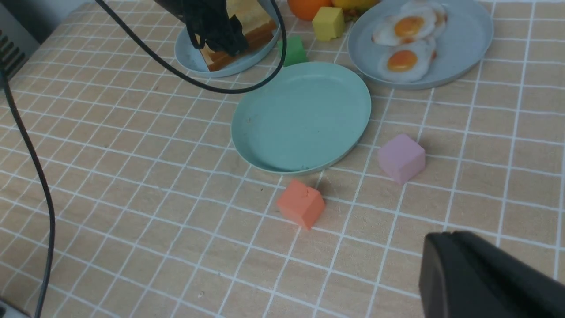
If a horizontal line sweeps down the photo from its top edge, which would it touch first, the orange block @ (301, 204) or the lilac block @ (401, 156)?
The lilac block

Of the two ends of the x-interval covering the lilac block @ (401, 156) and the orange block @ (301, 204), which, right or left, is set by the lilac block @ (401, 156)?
Right

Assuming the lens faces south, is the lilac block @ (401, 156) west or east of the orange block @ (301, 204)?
West

